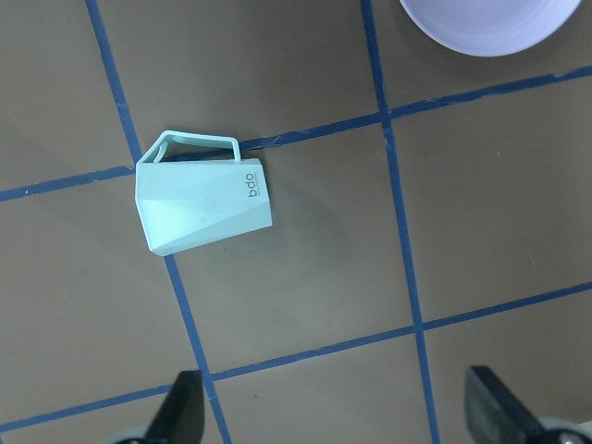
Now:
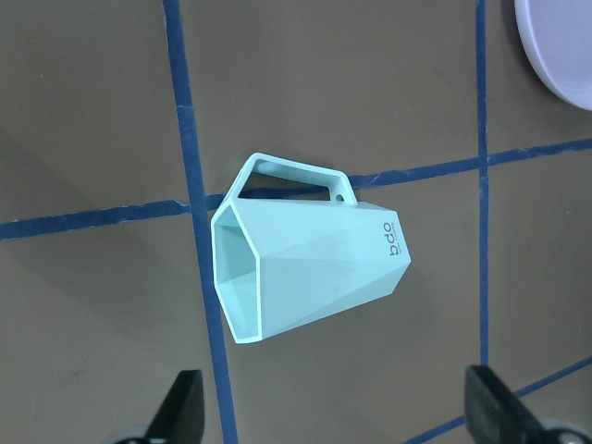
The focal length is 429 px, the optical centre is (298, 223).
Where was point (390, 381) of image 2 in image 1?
[314, 296]
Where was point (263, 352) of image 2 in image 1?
[202, 267]
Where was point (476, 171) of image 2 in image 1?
[379, 124]
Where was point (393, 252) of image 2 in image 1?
[252, 195]
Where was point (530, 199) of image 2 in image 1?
[446, 144]
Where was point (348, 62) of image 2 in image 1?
[239, 53]
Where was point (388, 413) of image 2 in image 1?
[315, 320]
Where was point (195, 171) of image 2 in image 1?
[135, 146]
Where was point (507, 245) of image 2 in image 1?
[423, 187]
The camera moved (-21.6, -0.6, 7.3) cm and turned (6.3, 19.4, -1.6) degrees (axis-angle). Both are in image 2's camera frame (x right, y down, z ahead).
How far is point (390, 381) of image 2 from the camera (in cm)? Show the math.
In image 1: (314, 296)
Lens distortion: small
Without the rotation = (314, 296) rotated by (-6.3, -19.4, 1.6) degrees = (160, 349)
Disparity in x = 160 - 390 = -230 px
Pixels from centre = 160 - 298 = -138 px
Depth = (focal length · move right - pixels from centre · move ahead) / disparity = (429 · (-21.6) - (-138) · 7.3) / (-230) = (-9266.4 - (-1007.4)) / (-230) = -8259 / (-230) = 35.9 cm
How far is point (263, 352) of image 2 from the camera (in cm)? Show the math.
In image 1: (202, 267)
Lens distortion: small
Without the rotation = (202, 267) rotated by (-6.3, -19.4, 1.6) degrees = (24, 321)
Disparity in x = 24 - 263 = -239 px
Pixels from centre = 24 - 298 = -274 px
Depth = (focal length · move right - pixels from centre · move ahead) / disparity = (429 · (-21.6) - (-274) · 7.3) / (-239) = (-9266.4 - (-2000.2)) / (-239) = -7266.2 / (-239) = 30.4 cm
